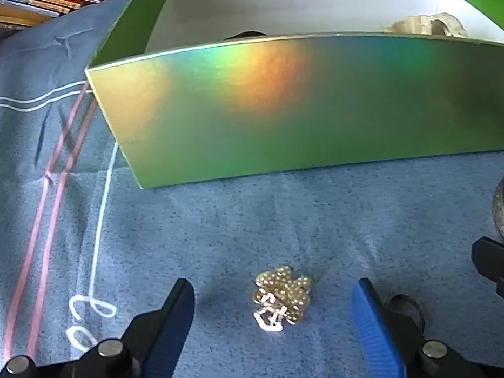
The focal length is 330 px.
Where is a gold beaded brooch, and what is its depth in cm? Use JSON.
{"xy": [282, 302], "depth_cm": 11.4}
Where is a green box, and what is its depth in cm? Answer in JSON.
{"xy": [325, 110], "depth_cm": 13.3}
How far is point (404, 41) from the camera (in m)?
0.108
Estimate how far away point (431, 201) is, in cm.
15.2
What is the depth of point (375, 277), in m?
0.132
